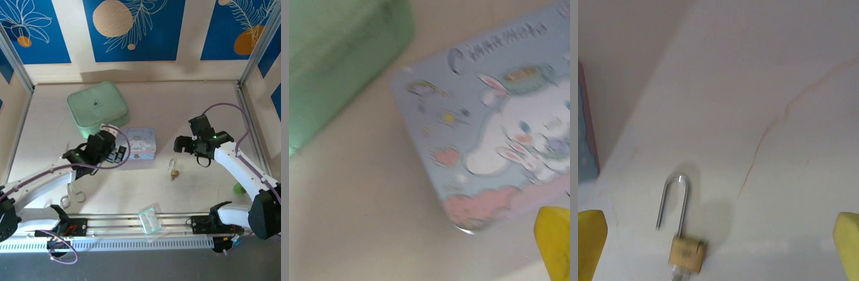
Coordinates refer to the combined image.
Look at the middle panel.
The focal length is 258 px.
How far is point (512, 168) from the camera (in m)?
0.16
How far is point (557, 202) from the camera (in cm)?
21.8
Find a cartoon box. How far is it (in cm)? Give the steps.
Location: (505, 113)
Edges: (490, 31), (559, 193)
Apparent size = √((559 - 490)² + (193 - 31)²) = 176 px
Physical size ≈ 12.4 cm
Distance from the camera = focal length · physical size / apparent size = 258 · 12.4 / 176 = 18.2 cm
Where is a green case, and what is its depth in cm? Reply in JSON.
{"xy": [290, 67], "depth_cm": 20.4}
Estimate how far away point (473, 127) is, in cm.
17.4
